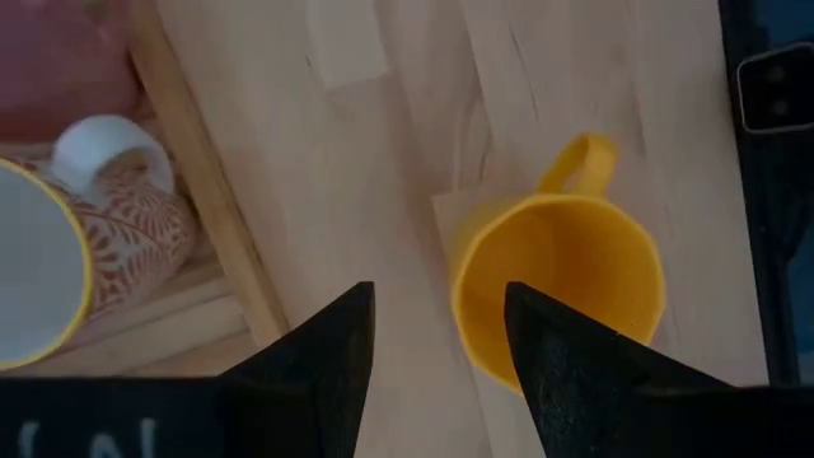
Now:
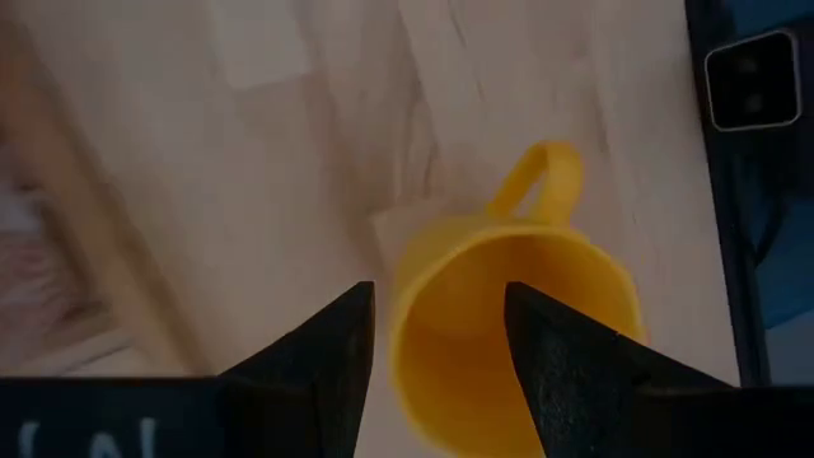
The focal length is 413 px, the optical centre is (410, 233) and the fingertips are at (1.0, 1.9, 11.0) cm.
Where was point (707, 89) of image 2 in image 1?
[739, 95]
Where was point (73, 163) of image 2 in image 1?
[200, 138]
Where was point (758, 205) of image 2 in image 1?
[787, 204]
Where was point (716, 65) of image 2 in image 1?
[748, 74]
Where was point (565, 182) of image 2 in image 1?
[602, 162]
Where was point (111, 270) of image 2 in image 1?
[220, 227]
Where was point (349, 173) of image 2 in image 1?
[415, 160]
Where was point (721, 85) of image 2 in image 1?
[752, 92]
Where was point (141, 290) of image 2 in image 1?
[245, 246]
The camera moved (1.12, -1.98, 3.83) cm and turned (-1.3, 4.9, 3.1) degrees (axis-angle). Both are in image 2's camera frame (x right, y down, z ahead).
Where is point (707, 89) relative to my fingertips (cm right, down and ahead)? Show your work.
Same point in image 1: (739, 95)
Lens distortion: small
With the camera's turn undone = (739, 95) rotated by (1.3, -4.9, -3.1) degrees = (680, 77)
Shift in x = 680 - 707 = -27 px
Pixels from centre = 680 - 410 = 270 px
Depth = (focal length × move right - pixels from centre × move ahead) / shift = (413 × 1.12 - 270 × 3.83) / (-27) = (462.56 - 1034.1) / (-27) = -571.54 / (-27) = 21.2 cm
Right of the camera ≈ 15.5 cm
Down from the camera ≈ -7.5 cm
From the fingertips = (right, down, depth) - fingertips = (15.5, -7.5, 21.2) - (1.0, 1.9, 11.0) = (14.5, -9.4, 10.2) cm
Is that point where the fingertips would close? no
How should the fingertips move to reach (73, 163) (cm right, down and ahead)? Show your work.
Same point in image 1: (200, 138)
Lens distortion: small
With the camera's turn undone = (200, 138) rotated by (1.3, -4.9, -3.1) degrees = (147, 136)
Shift in x = 147 - 73 = 74 px
Pixels from centre = 147 - 410 = -263 px
Depth = (focal length × move right - pixels from centre × move ahead) / shift = (413 × 1.12 - (-263) × 3.83) / 74 = (462.56 - (-1007.29)) / 74 = 1469.85 / 74 = 19.9 cm
Right of the camera ≈ -16.5 cm
Down from the camera ≈ -3.4 cm
From the fingertips = (right, down, depth) - fingertips = (-16.5, -3.4, 19.9) - (1.0, 1.9, 11.0) = (-17.5, -5.3, 8.9) cm
Is that point where the fingertips would close? no
